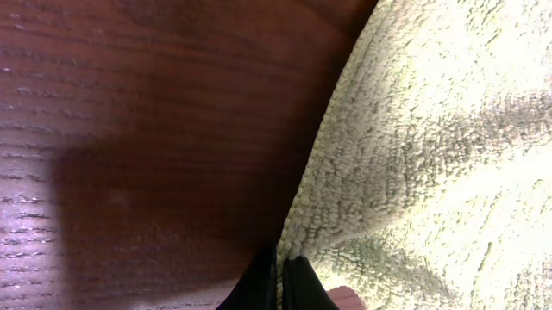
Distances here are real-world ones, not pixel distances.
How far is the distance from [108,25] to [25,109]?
2.7cm

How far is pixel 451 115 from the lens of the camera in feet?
0.345

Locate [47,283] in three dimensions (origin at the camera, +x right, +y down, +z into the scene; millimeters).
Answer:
(-59, 33, 71)

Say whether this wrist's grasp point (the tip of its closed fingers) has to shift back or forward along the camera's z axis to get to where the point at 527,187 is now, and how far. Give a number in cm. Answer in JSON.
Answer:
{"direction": "forward", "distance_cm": 3.5}

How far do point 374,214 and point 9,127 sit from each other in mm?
102

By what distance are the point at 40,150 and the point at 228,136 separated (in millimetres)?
45

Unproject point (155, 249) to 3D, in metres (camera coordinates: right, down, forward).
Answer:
(-0.035, 0.027, 0.081)

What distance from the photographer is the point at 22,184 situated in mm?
64

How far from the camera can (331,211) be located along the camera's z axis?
9.1 cm

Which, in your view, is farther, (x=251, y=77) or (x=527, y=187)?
(x=527, y=187)

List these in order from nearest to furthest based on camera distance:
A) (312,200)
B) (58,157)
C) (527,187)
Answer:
(58,157) < (312,200) < (527,187)

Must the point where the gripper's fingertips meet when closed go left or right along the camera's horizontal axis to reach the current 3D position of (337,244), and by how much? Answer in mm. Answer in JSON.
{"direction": "right", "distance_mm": 21}

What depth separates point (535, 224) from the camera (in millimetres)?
138

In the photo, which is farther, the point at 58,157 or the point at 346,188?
the point at 346,188

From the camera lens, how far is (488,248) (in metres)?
0.130

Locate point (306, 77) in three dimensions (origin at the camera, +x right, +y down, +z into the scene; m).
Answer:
(0.009, -0.025, 0.089)

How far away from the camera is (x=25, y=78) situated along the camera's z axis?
6.2 cm

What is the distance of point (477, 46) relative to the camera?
0.343 feet

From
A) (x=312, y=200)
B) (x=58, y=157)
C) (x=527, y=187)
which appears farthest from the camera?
(x=527, y=187)

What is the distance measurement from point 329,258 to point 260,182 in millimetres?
35

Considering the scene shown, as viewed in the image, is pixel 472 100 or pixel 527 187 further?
pixel 527 187

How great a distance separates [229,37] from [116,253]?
0.221ft

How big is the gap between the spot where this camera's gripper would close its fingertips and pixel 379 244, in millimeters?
38

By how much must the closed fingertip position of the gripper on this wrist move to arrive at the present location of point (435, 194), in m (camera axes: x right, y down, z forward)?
(0.059, -0.019, 0.008)

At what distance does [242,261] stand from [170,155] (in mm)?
42

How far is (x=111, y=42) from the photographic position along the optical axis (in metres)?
0.066

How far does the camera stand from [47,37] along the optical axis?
0.202 ft
